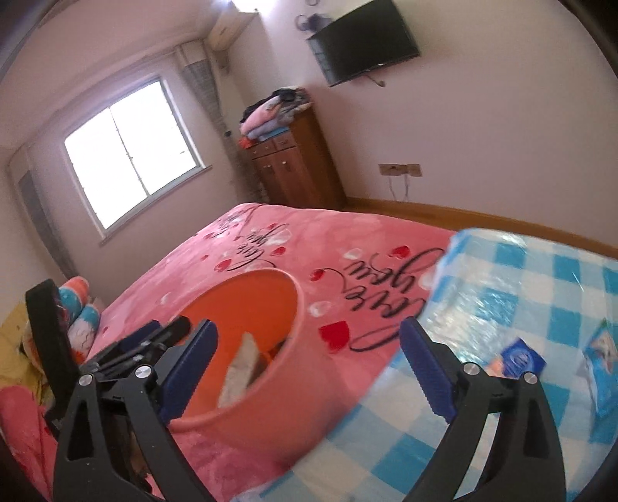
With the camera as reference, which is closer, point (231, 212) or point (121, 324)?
point (121, 324)

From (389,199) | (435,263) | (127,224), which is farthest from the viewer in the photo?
(127,224)

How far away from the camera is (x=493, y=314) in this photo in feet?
0.76

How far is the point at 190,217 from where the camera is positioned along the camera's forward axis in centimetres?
235.7

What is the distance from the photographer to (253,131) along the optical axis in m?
1.85

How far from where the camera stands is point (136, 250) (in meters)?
2.05

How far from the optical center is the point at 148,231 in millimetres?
2105

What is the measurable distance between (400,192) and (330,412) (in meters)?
1.68

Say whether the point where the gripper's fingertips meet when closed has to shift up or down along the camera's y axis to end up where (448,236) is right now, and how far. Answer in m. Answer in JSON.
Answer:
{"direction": "up", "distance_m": 0.086}

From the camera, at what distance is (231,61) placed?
192.2cm

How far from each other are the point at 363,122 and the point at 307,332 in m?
1.66

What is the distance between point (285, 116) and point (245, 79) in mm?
1152

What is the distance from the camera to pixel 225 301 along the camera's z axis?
0.31m

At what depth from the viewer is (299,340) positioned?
0.575ft

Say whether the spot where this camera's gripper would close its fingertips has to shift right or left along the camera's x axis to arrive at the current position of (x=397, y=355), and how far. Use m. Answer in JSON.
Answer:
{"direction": "right", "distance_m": 0.103}

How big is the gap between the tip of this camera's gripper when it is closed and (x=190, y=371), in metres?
0.07

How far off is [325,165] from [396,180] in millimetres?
637

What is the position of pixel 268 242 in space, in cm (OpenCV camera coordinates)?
(-16.1, -5.2, 89.7)

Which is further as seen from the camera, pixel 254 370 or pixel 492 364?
pixel 254 370

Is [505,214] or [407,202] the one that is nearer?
[505,214]

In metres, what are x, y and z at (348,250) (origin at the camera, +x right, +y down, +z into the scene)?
(0.106, -0.016, 0.660)

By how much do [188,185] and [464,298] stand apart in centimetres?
265.9

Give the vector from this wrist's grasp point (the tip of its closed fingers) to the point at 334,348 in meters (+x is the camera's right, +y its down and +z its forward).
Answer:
(0.044, 0.140, 0.299)

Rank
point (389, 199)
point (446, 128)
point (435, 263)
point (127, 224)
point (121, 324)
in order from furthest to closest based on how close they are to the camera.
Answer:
point (127, 224)
point (389, 199)
point (446, 128)
point (121, 324)
point (435, 263)

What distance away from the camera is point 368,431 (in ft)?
0.64

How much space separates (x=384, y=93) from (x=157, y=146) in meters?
2.32

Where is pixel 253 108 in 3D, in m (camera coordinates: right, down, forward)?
(-0.488, -1.242, 1.689)
